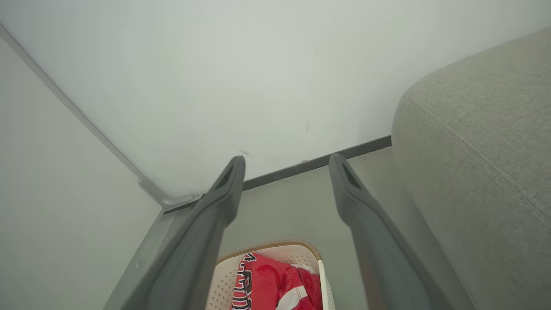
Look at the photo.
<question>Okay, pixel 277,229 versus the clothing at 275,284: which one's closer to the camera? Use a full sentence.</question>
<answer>Measured from the camera, the closer of pixel 277,229 and the clothing at 275,284 is the clothing at 275,284.</answer>
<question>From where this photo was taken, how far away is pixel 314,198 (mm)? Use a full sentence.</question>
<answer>Pixel 314,198 is at a depth of 777 mm.</answer>
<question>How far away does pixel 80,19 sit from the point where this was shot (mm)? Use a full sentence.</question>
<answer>The z-distance from the camera to pixel 80,19 is 595 mm.</answer>
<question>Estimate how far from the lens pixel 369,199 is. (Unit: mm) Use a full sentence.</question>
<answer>Along the camera's viewing axis, pixel 369,199 is 84 mm out.</answer>
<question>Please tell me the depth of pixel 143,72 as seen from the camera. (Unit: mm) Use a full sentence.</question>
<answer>The distance between the lens and pixel 143,72 is 690 mm.</answer>
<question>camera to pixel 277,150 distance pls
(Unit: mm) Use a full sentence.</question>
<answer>The depth at pixel 277,150 is 843 mm.</answer>
